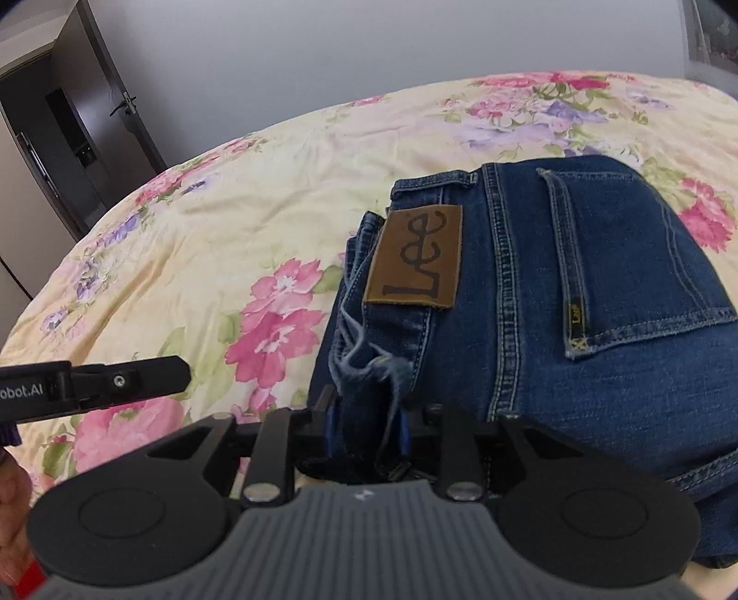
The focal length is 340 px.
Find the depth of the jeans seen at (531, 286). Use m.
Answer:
About 0.162 m.
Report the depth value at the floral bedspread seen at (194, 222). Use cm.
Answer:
45.8 cm, roughly.
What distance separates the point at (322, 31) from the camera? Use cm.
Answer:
Roughly 131.3 cm from the viewpoint.
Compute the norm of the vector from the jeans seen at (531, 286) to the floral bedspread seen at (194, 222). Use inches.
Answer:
roughly 18.3 in
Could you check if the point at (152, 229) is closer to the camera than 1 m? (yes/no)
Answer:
Yes.
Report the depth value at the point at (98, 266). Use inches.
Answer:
Estimated at 20.1 in.
